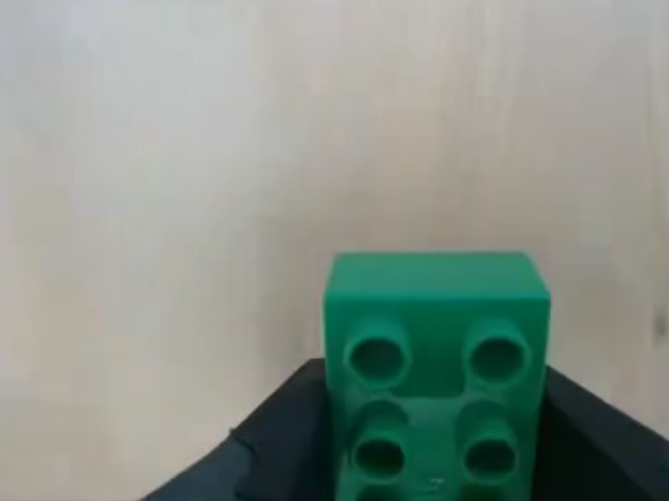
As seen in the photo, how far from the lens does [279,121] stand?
0.134m

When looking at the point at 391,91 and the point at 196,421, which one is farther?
the point at 196,421

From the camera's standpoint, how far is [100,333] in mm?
150

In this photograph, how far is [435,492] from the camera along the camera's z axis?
0.283ft

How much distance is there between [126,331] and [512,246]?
0.304 ft

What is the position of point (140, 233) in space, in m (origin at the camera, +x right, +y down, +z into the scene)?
(-0.044, -0.004, 0.144)

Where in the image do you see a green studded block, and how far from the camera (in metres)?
(436, 425), 0.083 metres

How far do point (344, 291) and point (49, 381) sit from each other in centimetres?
10.6

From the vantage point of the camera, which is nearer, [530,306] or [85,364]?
[530,306]

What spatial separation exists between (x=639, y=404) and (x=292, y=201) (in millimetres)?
93

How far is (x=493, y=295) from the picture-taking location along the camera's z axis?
79mm

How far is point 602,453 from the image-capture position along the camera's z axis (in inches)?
2.72

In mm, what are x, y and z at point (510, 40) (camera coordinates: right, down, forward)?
(36, -43, 125)

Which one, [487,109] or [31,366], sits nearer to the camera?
[487,109]

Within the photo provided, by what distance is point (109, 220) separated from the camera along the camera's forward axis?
0.144m

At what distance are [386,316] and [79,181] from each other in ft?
0.307

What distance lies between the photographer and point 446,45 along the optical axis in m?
0.127

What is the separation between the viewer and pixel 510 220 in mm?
131
